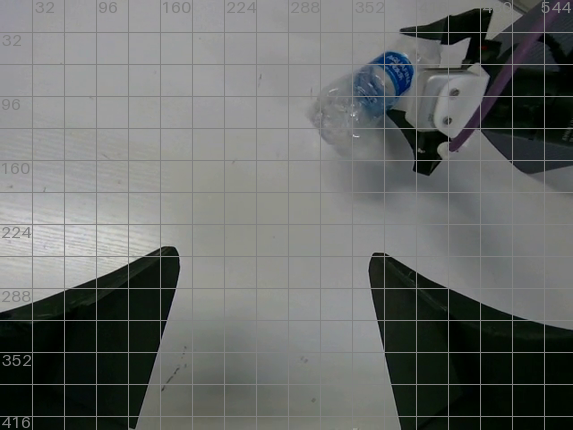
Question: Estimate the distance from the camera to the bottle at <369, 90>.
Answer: 41.2 cm

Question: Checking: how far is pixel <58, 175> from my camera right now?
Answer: 29.2 cm

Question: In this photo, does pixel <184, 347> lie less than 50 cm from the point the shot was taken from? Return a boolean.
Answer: true

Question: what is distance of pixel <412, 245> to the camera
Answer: 43.0 cm

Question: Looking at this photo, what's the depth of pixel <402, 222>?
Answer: 43.0 cm

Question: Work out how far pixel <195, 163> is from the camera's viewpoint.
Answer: 34.1 cm

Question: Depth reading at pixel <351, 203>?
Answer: 40.5 cm

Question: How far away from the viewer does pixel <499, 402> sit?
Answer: 6.2 cm

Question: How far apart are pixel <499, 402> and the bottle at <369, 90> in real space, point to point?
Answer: 39.9 cm

